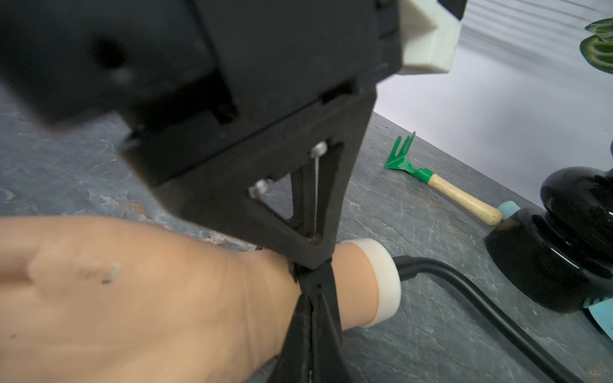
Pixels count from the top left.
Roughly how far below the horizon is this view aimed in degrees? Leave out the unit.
40
